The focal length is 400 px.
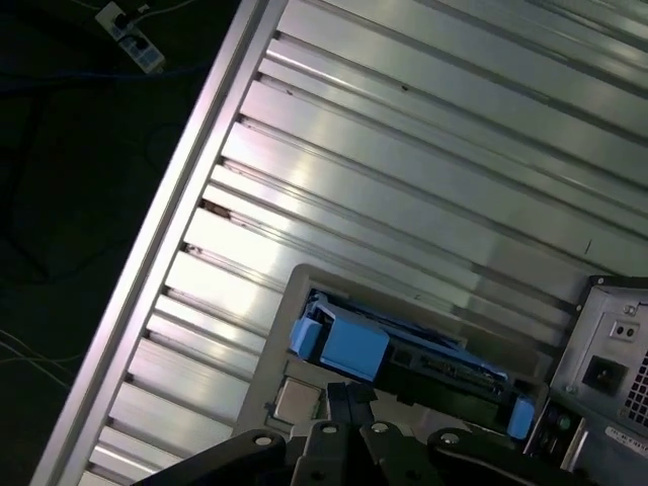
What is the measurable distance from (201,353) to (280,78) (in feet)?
0.806

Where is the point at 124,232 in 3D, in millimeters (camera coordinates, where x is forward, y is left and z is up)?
(1152, 569, 44)

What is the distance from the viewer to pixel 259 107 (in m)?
0.346

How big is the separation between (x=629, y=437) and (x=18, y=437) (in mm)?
1453

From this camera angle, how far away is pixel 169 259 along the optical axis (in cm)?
34.0

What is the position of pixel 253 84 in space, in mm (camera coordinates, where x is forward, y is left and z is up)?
(346, 59, 141)

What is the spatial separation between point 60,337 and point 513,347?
4.044ft

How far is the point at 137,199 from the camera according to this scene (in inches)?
45.49

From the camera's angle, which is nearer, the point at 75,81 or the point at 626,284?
the point at 626,284

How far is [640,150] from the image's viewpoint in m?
0.347

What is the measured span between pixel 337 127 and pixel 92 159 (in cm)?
106.6

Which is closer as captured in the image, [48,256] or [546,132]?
[546,132]

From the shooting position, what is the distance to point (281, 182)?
345 millimetres

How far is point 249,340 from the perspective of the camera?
1.111 ft

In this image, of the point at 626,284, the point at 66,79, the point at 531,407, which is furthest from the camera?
the point at 66,79

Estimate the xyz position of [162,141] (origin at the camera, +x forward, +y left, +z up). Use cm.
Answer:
(116.3, 46.2, 30.9)

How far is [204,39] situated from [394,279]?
1138mm

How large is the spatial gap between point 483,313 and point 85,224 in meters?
1.158

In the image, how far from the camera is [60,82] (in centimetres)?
110.6

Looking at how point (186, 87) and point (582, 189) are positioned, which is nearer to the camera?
point (582, 189)

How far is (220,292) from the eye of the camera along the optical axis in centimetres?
34.0

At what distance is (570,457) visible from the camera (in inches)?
10.89

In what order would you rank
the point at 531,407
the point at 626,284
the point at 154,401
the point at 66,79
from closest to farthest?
the point at 531,407 < the point at 626,284 < the point at 154,401 < the point at 66,79
